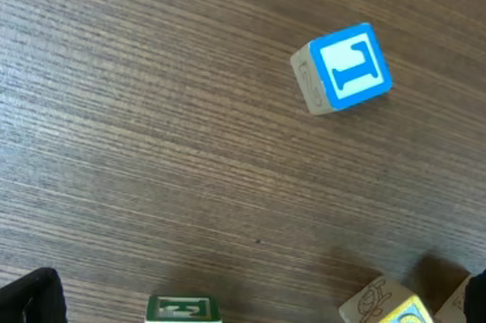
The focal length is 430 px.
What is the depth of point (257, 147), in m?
0.20
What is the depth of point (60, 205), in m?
0.18
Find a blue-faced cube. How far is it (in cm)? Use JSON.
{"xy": [339, 64], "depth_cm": 18.0}
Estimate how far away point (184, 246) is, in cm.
19.5
